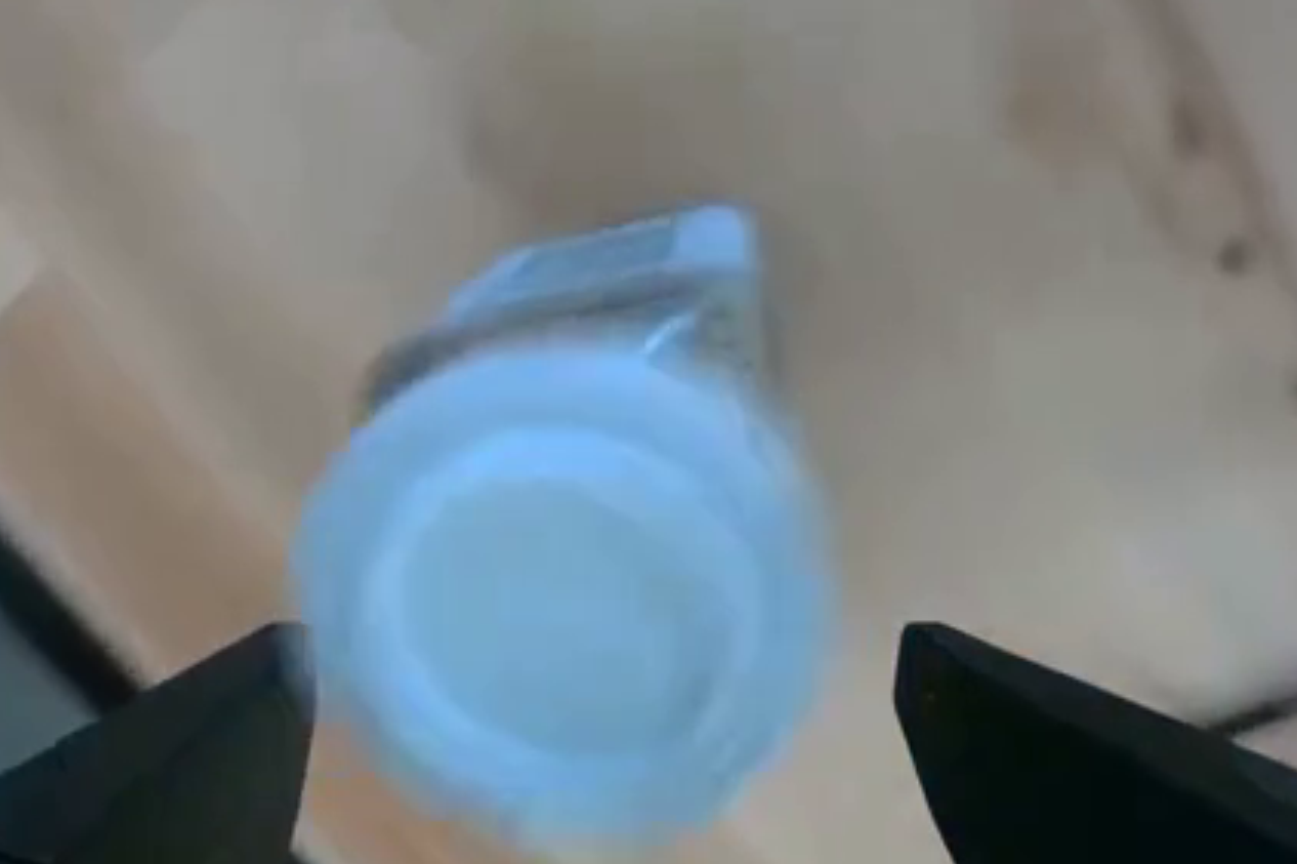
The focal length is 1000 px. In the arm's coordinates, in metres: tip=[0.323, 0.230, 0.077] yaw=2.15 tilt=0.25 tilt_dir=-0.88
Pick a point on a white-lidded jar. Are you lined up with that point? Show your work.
White-lidded jar: at (560, 594)
Going straight down, the gripper lands at: (613, 663)
Offset right in the image: about -0.001 m
Offset up in the image: about 0.019 m
Image right, in the arm's axes = (cos(yaw), sin(yaw)) = (cos(2.15), sin(2.15)) = (-0.547, 0.837)
Image up, in the arm's axes = (-sin(yaw), cos(yaw)) = (-0.837, -0.547)
Move = offset right * image right + offset up * image up = -0.001 * (-0.547, 0.837) + 0.019 * (-0.837, -0.547) = (-0.015, -0.011) m
Target = tip + move = (0.323, 0.230) + (-0.015, -0.011) = (0.308, 0.219) m
Length of the move = sqrt((-0.015)^2 + (-0.011)^2) = 0.019 m
Lined up (within 0.02 m)? 0.019 < 0.02, so yes
